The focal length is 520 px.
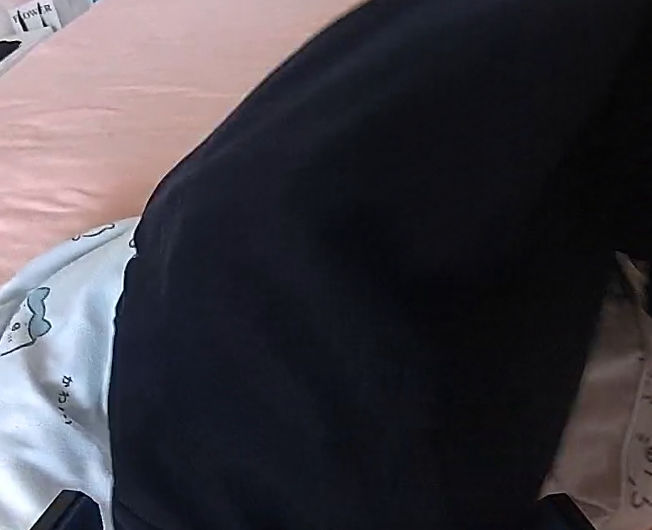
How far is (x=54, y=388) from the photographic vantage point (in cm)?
16.4

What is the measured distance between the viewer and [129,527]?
12.2cm

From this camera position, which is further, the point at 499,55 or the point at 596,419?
the point at 596,419

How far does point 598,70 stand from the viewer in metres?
0.070

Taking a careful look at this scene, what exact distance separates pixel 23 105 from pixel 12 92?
0.224ft

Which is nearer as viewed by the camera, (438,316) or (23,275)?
(438,316)

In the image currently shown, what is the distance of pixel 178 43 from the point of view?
487 mm

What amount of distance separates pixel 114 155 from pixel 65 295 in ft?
0.575

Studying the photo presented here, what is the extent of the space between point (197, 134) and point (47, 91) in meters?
0.241

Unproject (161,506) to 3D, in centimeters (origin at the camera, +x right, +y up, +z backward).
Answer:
(-4.2, -6.1, -11.6)

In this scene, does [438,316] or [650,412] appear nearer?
[438,316]

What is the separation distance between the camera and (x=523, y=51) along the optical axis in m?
0.071

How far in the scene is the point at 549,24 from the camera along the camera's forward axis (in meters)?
0.069

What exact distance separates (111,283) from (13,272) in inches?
4.88

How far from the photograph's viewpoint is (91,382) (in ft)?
0.553

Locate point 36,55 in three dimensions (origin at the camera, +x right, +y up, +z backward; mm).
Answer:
(-368, 287, -555)

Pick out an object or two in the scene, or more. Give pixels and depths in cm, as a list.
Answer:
- pale blue printed cotton garment (26,391): 15.8 cm

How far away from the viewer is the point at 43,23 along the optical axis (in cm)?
169.0
